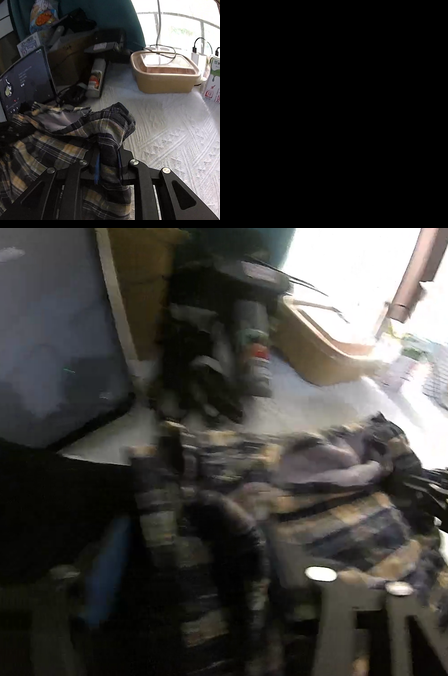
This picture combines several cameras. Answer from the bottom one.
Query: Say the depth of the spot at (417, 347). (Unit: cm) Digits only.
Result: 32.1
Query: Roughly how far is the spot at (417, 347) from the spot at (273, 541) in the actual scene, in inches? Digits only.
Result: 16.1
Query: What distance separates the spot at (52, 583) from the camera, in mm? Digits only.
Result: 58
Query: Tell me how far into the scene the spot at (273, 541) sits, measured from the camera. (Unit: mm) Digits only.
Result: 85
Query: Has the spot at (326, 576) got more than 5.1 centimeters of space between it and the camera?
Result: yes
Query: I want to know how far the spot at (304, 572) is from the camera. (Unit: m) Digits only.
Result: 0.072
